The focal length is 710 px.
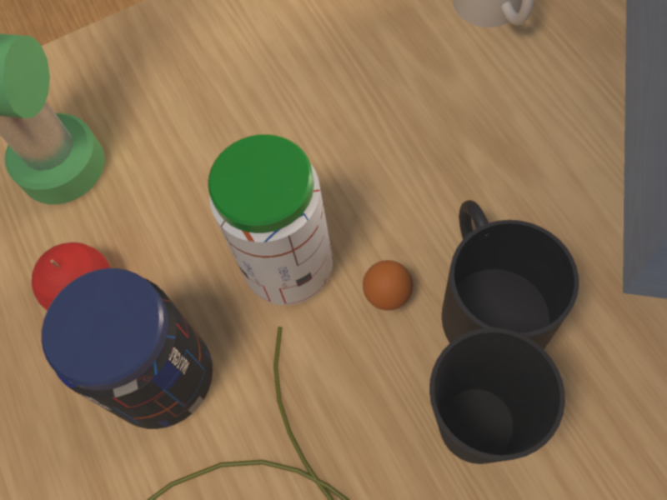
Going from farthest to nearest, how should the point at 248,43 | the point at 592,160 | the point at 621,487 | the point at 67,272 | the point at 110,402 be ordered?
1. the point at 248,43
2. the point at 592,160
3. the point at 67,272
4. the point at 621,487
5. the point at 110,402

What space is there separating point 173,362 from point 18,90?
23.2 centimetres

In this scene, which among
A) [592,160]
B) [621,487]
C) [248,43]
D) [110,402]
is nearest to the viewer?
[110,402]

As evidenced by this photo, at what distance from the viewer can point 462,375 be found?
506 millimetres

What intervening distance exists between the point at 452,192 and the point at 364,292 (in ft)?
0.42

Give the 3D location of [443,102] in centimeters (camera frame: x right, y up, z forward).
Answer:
(10.1, 13.6, 65.3)

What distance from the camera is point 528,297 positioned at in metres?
0.56

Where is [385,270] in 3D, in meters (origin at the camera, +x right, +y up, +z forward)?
(0.040, -0.016, 0.545)

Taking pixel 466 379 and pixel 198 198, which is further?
pixel 198 198

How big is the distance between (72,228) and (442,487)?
380mm

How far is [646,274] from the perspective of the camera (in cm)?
52.7

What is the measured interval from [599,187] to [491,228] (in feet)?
0.51

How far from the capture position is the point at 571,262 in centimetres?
48.6

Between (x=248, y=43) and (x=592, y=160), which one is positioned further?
(x=248, y=43)

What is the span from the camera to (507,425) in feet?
1.72

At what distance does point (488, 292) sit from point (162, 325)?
26.3cm

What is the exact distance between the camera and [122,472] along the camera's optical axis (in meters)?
0.54

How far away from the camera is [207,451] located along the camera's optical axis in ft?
1.76

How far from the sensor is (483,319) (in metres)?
0.56

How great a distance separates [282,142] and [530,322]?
0.24m

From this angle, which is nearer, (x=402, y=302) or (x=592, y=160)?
(x=402, y=302)

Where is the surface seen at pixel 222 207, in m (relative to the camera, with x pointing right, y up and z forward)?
(-0.071, 0.028, 0.455)

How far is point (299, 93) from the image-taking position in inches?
26.31
